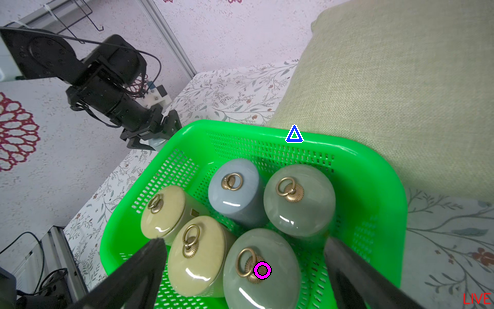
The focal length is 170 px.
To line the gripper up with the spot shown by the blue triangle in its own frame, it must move 0.002 metres up.
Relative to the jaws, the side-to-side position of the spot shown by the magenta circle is 0.015 metres to the right.
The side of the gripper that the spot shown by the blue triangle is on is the right.
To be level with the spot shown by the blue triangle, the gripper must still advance 0.162 metres.
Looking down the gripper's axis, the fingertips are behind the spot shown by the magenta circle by 0.035 metres.
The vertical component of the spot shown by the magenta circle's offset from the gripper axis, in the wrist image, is 0.077 metres down.
